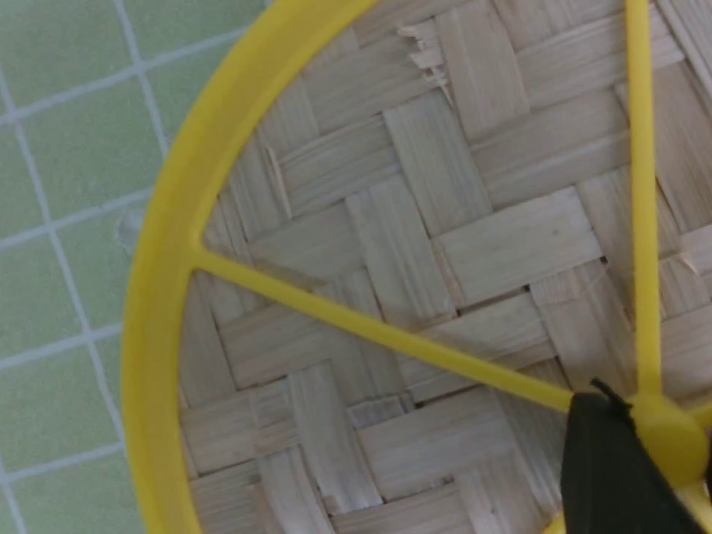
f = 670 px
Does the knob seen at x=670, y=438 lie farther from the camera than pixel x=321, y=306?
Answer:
No
